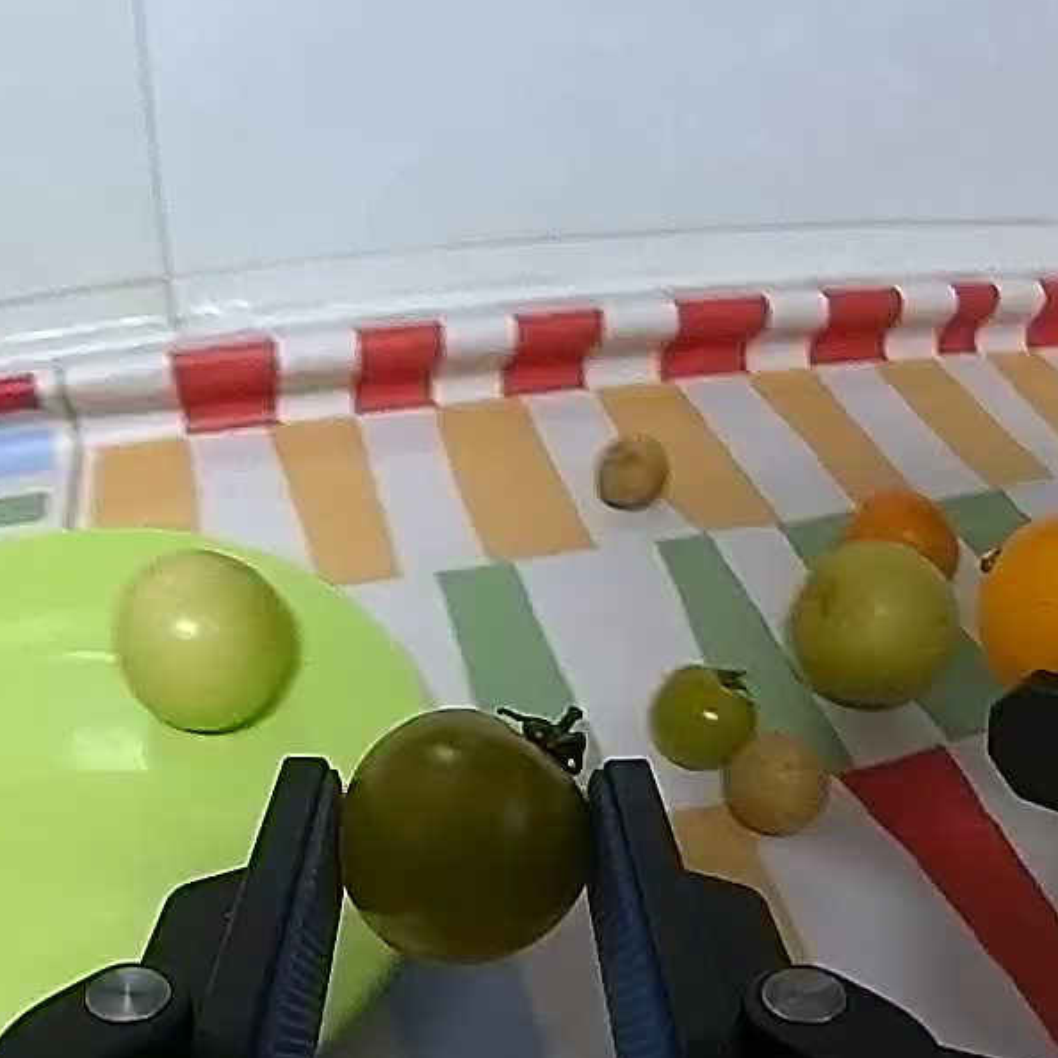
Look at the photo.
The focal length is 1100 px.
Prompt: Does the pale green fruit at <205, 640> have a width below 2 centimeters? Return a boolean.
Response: False

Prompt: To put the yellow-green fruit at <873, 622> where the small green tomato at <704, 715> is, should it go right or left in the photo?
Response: left

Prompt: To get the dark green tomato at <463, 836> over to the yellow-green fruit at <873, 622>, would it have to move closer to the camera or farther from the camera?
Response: farther

